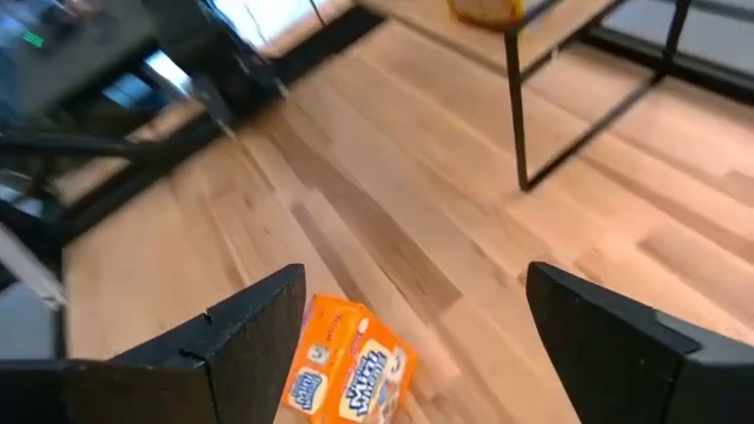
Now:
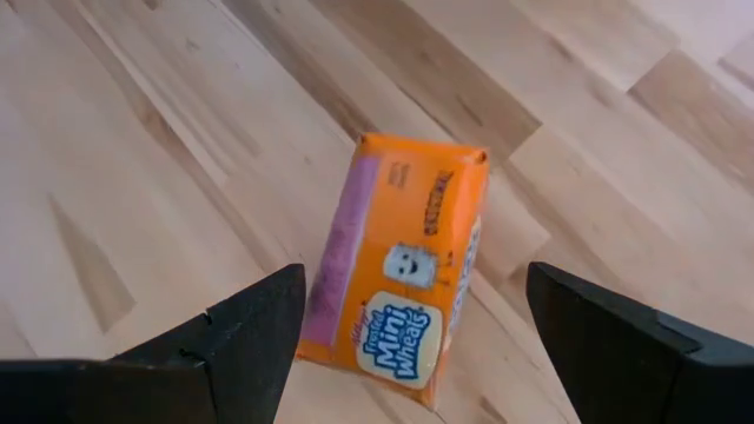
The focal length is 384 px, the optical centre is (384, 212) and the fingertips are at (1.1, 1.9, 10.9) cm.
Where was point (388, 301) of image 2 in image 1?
[306, 370]
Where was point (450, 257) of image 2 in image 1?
[336, 351]
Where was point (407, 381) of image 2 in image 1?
[307, 410]
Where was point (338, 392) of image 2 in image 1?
out of view
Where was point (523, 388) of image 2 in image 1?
out of view
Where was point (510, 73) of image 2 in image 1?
[447, 262]
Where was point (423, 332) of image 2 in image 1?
[317, 386]
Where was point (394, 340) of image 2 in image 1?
[305, 390]
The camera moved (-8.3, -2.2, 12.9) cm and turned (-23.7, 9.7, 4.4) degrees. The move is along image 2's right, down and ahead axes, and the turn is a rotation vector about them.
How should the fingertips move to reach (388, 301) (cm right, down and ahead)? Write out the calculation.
In image 1: (306, 370)
Lens distortion: small
Without the rotation = (306, 370) rotated by (23.7, -9.7, -4.4) degrees = (250, 214)
Shift in x = 250 - 388 = -138 px
Pixels from centre = 250 - 384 = -134 px
Depth = (focal length × move right - pixels from centre × move ahead) / shift = (384 × (-8.3) - (-134) × 12.9) / (-138) = (-3187.2 - (-1728.6)) / (-138) = -1458.6 / (-138) = 10.6 cm
Right of the camera = (x - centre x) × depth / focal length = (388 - 384) × 10.6 / 384 = 0.1 cm
Down from the camera = (y - centre y) × depth / focal length = (301 - 212) × 10.6 / 384 = 2.5 cm
Offset = (right, down, depth) - fingertips = (0.1, 2.5, 10.6) - (1.1, 1.9, 10.9) = (-1.0, 0.6, -0.3) cm
Is that point where the fingertips would close? yes
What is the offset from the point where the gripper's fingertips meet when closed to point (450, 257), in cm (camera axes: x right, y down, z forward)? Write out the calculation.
In image 1: (336, 351)
Lens distortion: small
Without the rotation = (336, 351) rotated by (23.7, -9.7, -4.4) degrees = (277, 194)
Shift in x = 277 - 450 = -173 px
Pixels from centre = 277 - 384 = -107 px
Depth = (focal length × move right - pixels from centre × move ahead) / shift = (384 × (-8.3) - (-107) × 12.9) / (-173) = (-3187.2 - (-1380.3)) / (-173) = -1806.9 / (-173) = 10.4 cm
Right of the camera = (x - centre x) × depth / focal length = (450 - 384) × 10.4 / 384 = 1.8 cm
Down from the camera = (y - centre y) × depth / focal length = (257 - 212) × 10.4 / 384 = 1.2 cm
Offset = (right, down, depth) - fingertips = (1.8, 1.2, 10.4) - (1.1, 1.9, 10.9) = (0.7, -0.7, -0.5) cm
Is that point where the fingertips would close? yes
